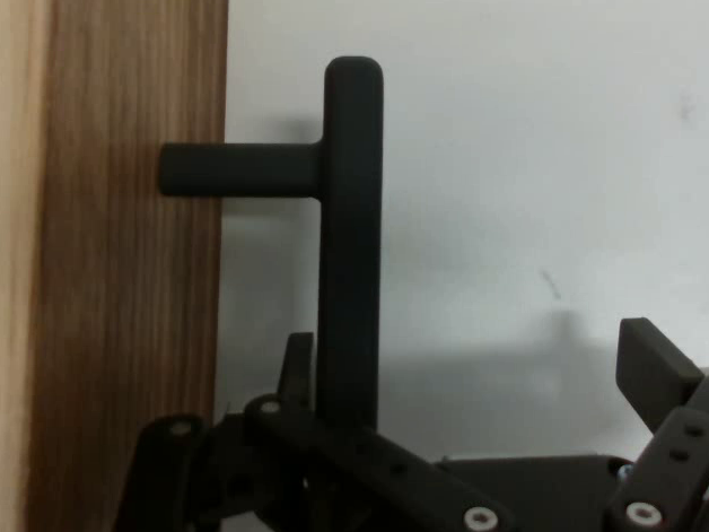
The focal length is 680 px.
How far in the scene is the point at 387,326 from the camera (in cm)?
22.2

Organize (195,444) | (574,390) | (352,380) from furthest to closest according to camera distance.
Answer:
(574,390)
(352,380)
(195,444)

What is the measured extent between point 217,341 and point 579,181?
12.8 centimetres

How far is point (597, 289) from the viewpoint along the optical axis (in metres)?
0.216

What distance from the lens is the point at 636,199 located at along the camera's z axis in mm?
217

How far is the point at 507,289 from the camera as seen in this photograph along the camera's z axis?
219mm

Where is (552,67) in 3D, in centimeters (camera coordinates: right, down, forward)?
(6.5, -6.5, 22.4)

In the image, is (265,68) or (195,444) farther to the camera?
(265,68)

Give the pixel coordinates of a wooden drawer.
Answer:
(128, 287)

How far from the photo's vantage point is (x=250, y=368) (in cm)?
22.3

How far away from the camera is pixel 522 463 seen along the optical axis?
11.5 cm

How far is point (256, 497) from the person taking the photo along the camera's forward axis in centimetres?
12.4

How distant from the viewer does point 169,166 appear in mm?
172

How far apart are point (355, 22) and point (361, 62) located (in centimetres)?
7.6

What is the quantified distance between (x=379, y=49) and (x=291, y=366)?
4.75 inches

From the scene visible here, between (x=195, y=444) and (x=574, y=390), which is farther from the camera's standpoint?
(x=574, y=390)

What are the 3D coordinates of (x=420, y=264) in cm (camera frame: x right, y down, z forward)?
(2.2, 0.0, 22.3)

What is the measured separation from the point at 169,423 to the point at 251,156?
0.237 ft
